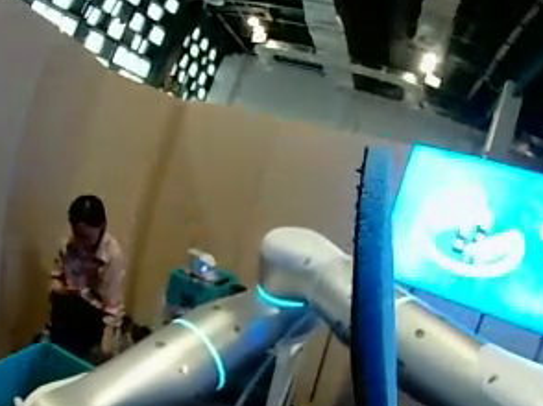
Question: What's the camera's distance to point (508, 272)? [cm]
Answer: Around 137.1 cm.

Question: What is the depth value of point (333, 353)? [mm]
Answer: Around 2234 mm.

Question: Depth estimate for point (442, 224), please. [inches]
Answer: Around 62.8 in.

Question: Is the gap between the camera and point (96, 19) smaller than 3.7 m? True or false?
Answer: False.

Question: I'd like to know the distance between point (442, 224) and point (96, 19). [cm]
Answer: Around 557.3 cm.

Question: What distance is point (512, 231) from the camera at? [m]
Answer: Around 1.386 m.

